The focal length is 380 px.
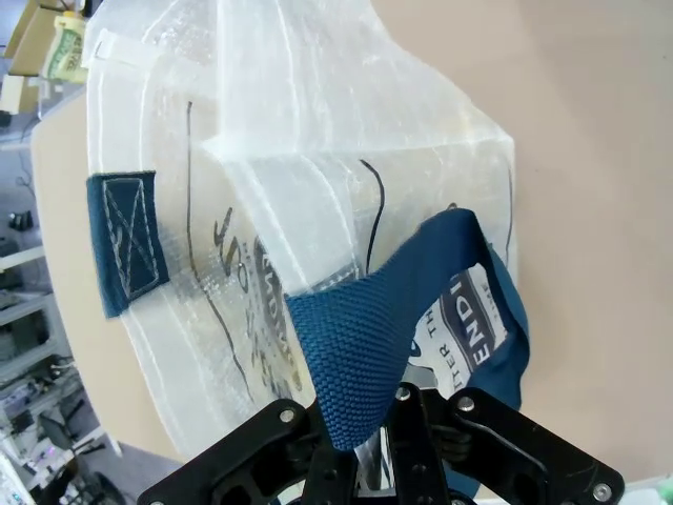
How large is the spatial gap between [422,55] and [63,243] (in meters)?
0.57

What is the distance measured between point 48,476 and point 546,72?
2.54 metres

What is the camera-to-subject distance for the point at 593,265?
308 mm

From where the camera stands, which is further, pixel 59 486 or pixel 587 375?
pixel 59 486

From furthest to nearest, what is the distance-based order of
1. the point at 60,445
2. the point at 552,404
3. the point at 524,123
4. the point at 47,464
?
1. the point at 60,445
2. the point at 47,464
3. the point at 552,404
4. the point at 524,123

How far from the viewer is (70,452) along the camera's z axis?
166.3cm

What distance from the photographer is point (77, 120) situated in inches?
17.48

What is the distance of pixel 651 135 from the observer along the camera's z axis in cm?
26.2

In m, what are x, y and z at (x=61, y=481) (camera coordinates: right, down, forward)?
(-2.132, 1.706, 2.048)

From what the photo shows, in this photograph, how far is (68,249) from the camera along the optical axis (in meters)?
0.50

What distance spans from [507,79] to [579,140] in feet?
0.28

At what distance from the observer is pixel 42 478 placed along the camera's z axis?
1.40 meters

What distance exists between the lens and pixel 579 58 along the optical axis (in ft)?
0.88

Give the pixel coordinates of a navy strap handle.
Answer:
(389, 317)

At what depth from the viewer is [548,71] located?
0.926ft

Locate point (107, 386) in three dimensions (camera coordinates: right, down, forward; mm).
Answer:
(-389, 213, 546)

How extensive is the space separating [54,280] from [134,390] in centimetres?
23.7

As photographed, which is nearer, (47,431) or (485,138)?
(485,138)

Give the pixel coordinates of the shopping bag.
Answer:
[317, 179]
